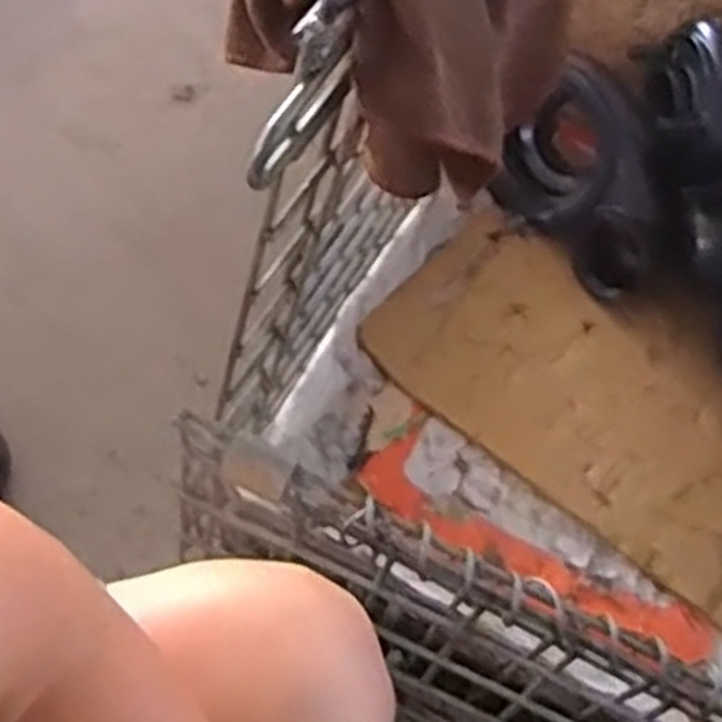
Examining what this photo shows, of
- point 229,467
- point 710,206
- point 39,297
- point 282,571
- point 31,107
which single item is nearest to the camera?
point 282,571

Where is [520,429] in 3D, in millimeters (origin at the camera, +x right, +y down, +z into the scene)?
(126, 54, 819)

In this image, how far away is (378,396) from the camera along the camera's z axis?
0.82 meters

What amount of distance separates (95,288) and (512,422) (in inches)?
18.99

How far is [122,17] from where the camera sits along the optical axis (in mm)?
1235

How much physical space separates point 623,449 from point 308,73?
567mm

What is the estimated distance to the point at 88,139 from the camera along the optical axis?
1.17m

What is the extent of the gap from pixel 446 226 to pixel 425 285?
0.06 m

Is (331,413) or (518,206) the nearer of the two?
(331,413)

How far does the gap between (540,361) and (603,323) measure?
71 mm

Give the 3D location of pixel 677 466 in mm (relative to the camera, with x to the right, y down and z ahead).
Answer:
(250, 83, 821)

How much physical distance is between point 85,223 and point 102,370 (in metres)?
0.19

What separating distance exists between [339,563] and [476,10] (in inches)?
12.13

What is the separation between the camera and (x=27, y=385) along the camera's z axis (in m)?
0.99

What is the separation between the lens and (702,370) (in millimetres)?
862

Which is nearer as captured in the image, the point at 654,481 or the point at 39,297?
the point at 654,481

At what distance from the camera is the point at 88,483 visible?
93.2 centimetres

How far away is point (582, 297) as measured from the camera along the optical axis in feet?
2.93

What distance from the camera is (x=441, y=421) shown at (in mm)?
819

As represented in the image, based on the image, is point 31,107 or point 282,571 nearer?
point 282,571

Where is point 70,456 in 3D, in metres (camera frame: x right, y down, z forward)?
(-0.275, 0.091, 0.950)

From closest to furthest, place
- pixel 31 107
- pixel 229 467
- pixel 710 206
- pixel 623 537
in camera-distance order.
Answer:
pixel 229 467, pixel 623 537, pixel 710 206, pixel 31 107

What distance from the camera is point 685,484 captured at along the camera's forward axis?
2.661ft
